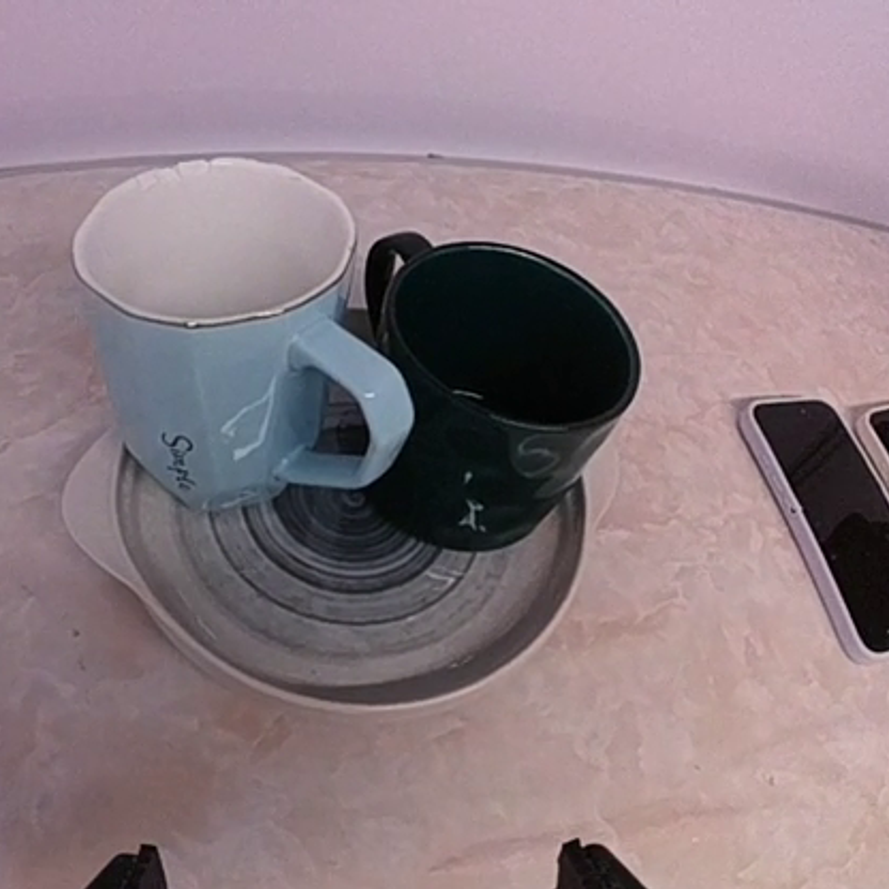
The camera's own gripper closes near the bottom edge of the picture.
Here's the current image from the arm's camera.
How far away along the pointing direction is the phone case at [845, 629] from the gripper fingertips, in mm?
180

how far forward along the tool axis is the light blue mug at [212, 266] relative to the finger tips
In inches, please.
7.6

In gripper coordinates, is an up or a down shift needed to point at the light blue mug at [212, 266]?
up

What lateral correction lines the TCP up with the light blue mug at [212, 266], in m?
left: 0.047

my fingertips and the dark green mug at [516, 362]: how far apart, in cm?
23.5

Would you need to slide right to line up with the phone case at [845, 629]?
yes

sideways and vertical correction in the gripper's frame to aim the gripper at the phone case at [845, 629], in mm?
right: 230, then down: 92

